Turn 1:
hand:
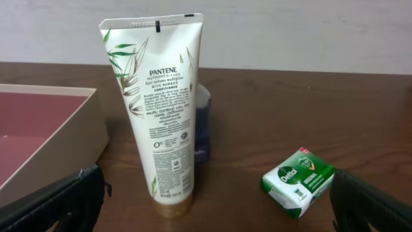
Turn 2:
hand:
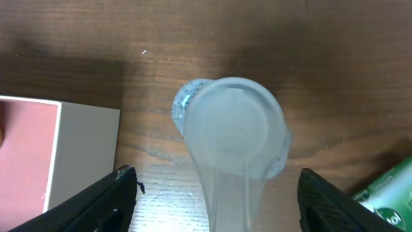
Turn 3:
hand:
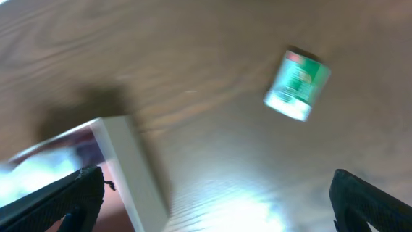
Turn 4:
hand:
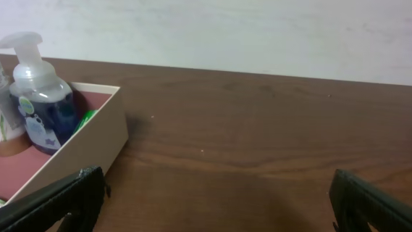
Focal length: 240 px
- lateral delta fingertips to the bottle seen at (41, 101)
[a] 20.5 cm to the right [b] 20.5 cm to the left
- b
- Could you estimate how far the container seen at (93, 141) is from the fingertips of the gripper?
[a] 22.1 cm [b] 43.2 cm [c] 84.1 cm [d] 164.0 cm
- a
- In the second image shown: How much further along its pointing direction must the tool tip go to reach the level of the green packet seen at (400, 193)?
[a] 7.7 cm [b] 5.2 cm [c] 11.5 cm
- a
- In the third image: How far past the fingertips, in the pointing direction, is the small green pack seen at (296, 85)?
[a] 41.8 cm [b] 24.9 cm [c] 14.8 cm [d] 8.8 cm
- b
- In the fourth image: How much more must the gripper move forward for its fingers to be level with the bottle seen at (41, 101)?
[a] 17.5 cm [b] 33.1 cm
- a
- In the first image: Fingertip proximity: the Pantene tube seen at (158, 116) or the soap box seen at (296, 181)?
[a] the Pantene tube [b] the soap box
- a
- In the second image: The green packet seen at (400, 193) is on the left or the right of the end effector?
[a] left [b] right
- b
